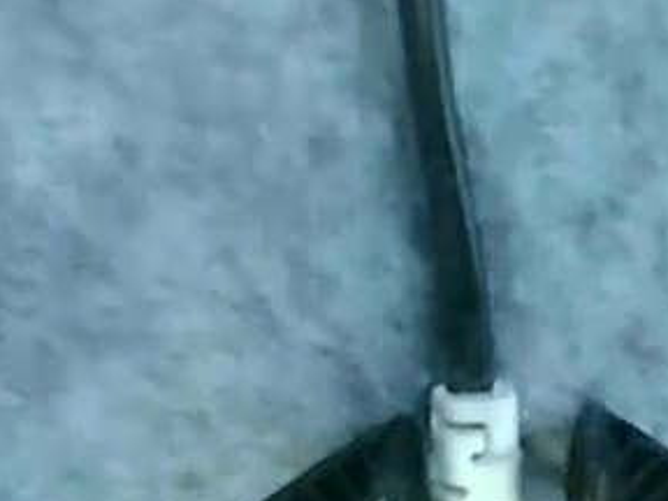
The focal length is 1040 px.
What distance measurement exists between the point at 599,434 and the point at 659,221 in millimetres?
25

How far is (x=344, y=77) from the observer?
10.6 cm

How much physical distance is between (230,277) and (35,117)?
0.024 meters

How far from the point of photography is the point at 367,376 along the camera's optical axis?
0.388 ft

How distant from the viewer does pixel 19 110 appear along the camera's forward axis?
0.108m

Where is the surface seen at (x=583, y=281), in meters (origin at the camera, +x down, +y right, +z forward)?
(0.004, 0.027, 0.113)

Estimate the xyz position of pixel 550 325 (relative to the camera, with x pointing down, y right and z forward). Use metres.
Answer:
(0.009, 0.024, 0.115)

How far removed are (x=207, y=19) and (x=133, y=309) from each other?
0.032 meters

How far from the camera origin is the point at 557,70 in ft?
0.344

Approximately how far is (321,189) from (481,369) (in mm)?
27

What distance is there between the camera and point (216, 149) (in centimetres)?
10.9

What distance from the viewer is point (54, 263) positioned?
114mm

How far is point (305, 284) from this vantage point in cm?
11.4

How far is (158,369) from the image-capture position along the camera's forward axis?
118 millimetres

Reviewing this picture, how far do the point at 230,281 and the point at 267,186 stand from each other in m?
0.011

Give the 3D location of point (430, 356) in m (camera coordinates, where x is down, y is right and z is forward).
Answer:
(0.012, 0.011, 0.118)

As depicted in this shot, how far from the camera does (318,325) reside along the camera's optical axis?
11.6 cm
